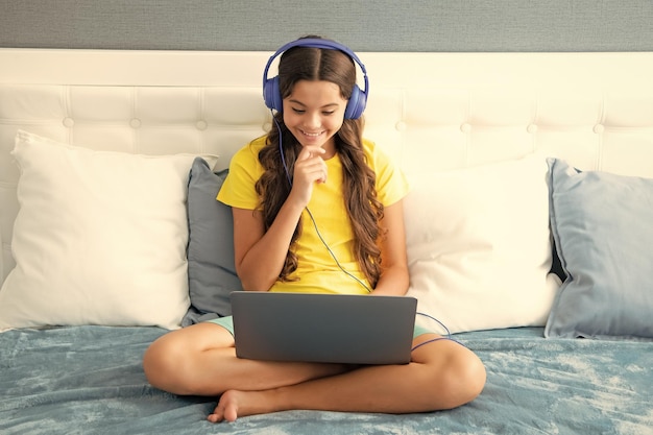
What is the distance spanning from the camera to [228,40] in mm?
2068

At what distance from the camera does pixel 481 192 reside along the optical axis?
6.17ft

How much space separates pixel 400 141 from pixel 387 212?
294 millimetres

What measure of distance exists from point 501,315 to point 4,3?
158 cm

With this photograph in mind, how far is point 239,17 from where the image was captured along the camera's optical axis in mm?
2059

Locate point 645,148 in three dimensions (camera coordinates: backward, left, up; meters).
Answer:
(-2.07, -0.90, 0.19)

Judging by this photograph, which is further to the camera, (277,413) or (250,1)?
(250,1)

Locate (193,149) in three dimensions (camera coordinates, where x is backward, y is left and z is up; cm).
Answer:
(-203, 37, 19)

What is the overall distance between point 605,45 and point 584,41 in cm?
6

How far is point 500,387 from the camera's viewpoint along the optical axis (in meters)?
1.47

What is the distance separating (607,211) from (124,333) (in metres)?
1.22

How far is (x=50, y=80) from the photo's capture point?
2.01m

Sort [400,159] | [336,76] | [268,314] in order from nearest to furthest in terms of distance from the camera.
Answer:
[268,314] < [336,76] < [400,159]

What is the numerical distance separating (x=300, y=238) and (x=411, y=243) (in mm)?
302

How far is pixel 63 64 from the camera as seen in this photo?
6.61 feet

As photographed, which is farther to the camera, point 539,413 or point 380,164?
point 380,164

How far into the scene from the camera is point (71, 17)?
2051 mm

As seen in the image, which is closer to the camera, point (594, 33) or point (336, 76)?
point (336, 76)

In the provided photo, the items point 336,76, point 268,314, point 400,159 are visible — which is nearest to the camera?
point 268,314

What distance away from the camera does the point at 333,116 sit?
165 centimetres

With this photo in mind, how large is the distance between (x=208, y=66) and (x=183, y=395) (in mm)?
949

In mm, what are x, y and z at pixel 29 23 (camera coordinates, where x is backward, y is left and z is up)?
(-2059, 830, 542)

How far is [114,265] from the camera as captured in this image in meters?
1.76
